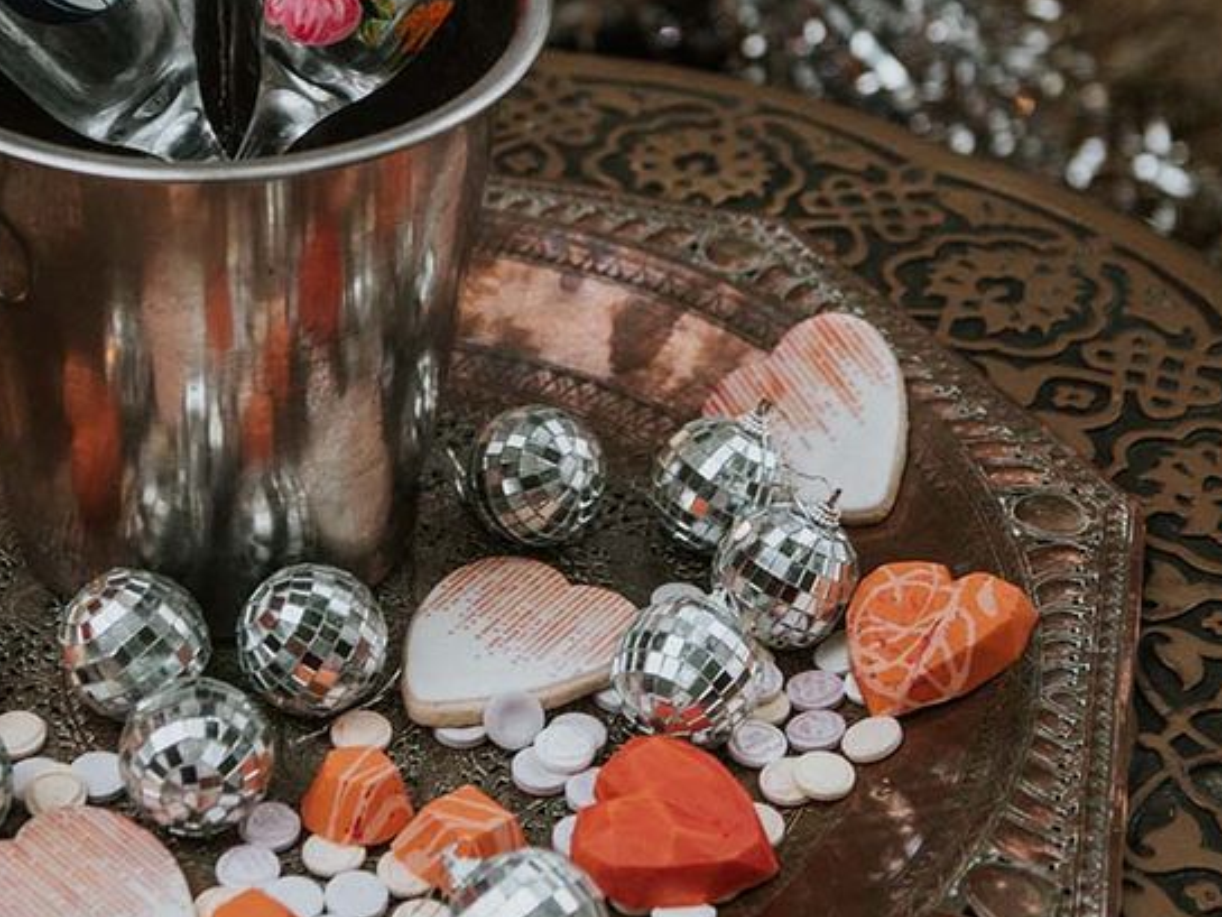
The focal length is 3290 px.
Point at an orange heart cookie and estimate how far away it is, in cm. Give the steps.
Location: (933, 633)
Edge pixels: (850, 653), (1037, 610)
Span in pixels = √((1037 - 850)² + (653 - 610)²) = 192 px
True span ≈ 5.7 cm
Depth = focal length × true span / span in pixels = 3290 × 5.7 / 192 = 97.7 cm
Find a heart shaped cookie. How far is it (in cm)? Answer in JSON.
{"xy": [77, 911], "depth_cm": 91.5}
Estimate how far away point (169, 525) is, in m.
1.024
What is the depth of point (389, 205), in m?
0.952
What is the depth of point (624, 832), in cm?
93.5
